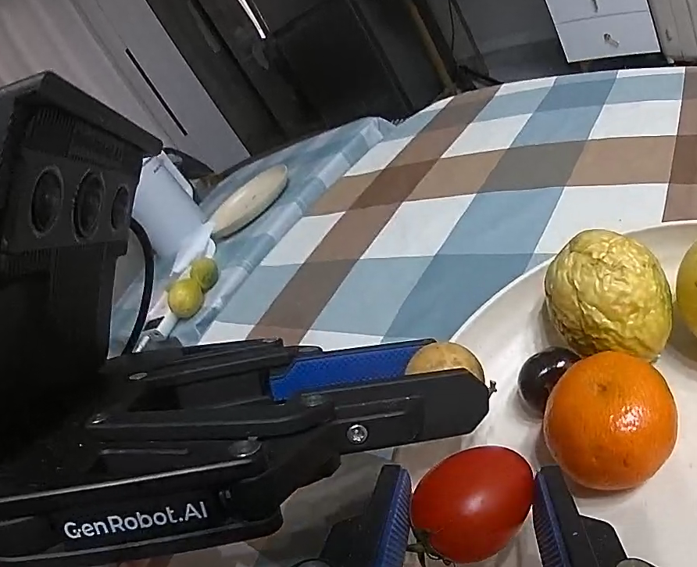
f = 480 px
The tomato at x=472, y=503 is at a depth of 103 mm.
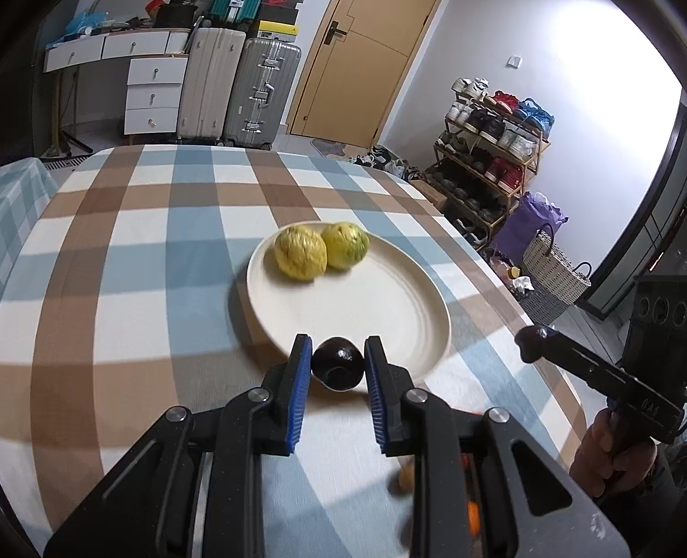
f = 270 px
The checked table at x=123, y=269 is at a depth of 191 mm.
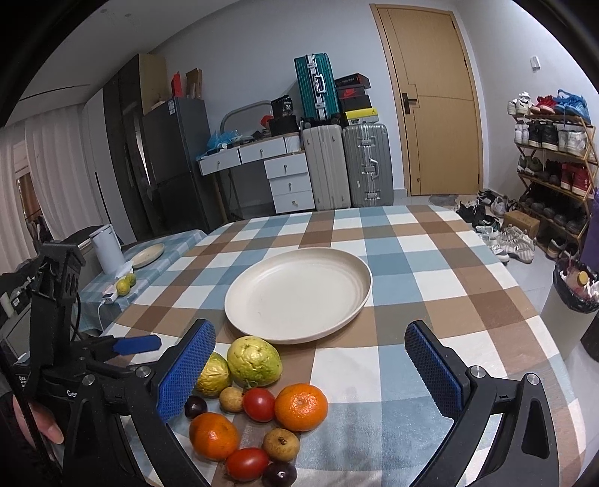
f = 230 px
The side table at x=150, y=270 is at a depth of 741 mm.
